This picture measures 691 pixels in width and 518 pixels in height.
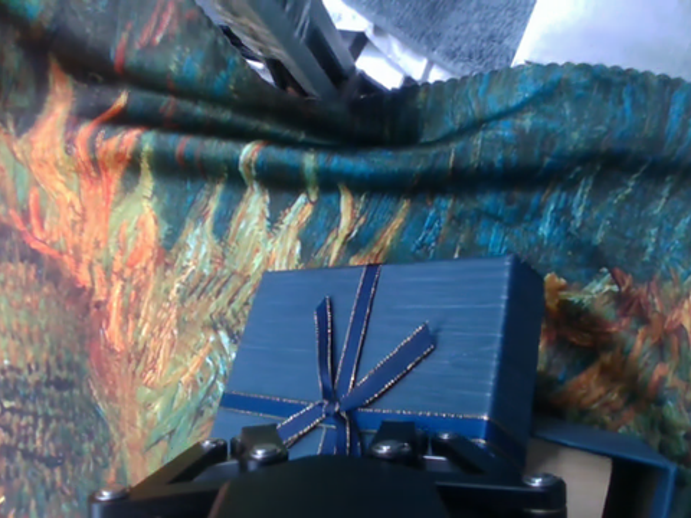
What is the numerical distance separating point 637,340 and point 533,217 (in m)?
0.082

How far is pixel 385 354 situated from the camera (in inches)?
11.48

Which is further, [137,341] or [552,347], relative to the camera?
[137,341]

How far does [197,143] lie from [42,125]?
123mm

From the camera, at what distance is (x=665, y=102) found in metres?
0.326

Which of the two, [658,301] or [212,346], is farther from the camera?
[212,346]

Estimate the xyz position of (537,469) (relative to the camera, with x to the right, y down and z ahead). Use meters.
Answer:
(0.086, 0.094, 0.293)

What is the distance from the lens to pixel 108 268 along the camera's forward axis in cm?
41.3

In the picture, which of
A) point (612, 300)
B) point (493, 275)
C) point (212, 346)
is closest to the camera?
point (493, 275)

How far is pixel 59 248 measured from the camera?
422 millimetres

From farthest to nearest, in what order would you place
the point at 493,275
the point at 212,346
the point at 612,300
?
the point at 212,346
the point at 612,300
the point at 493,275

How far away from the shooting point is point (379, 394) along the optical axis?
28.1 cm

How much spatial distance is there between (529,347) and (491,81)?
0.509 feet

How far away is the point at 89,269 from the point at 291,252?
134 mm

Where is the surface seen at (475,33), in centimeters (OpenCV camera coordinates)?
(7.4, -12.7, 36.8)

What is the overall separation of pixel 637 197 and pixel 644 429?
0.397ft

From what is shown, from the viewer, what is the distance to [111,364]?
16.00 inches

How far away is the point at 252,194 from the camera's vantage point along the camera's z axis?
0.396 m

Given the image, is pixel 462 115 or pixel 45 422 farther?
pixel 45 422

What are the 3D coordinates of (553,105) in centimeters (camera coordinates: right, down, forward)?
(10.5, -7.8, 33.0)

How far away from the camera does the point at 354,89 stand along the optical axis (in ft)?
1.146

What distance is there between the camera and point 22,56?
0.408 m

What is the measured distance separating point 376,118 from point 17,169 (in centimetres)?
24.7
